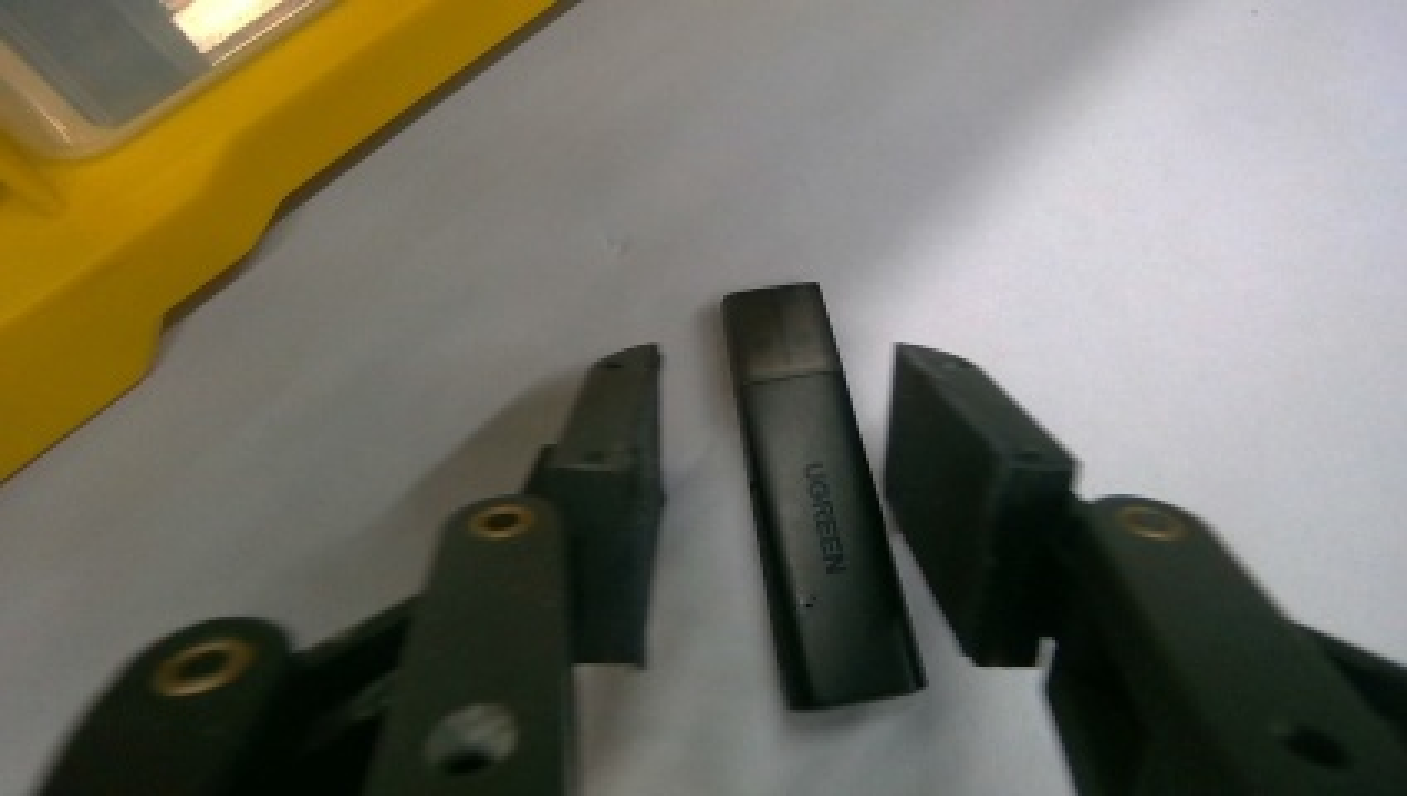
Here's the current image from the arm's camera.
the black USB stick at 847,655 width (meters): 0.017
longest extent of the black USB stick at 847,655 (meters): 0.061
